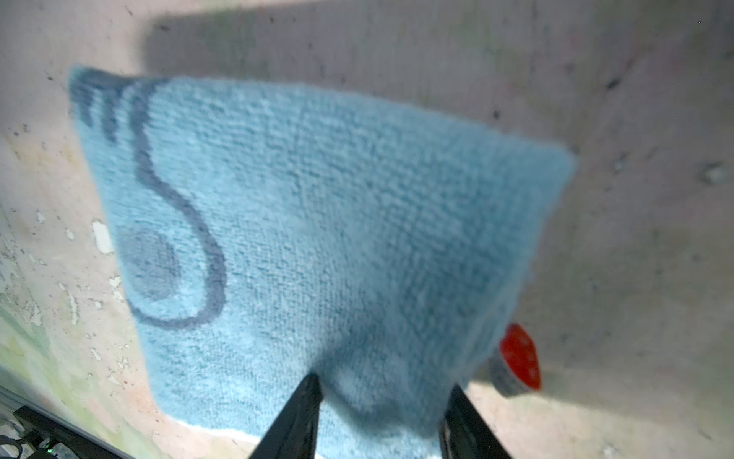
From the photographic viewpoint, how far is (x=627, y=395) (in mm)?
80

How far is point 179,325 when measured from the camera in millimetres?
101

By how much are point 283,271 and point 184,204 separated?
0.114 ft

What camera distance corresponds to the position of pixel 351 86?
73 mm

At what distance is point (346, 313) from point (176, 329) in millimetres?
72

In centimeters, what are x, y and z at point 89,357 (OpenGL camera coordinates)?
(-22.3, -8.8, -20.4)

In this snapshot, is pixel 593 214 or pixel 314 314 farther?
pixel 314 314

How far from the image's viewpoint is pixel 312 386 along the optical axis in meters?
0.087

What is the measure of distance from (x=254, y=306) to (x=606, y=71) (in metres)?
0.113

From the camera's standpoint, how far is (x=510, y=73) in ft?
0.202

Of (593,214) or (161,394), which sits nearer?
(593,214)

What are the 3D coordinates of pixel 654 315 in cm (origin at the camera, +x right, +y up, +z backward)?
(7.8, -2.0, -7.0)

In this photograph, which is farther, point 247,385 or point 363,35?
point 247,385

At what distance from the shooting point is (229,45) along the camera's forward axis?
0.258ft

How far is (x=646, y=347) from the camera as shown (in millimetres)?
74

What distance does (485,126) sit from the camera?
0.220ft
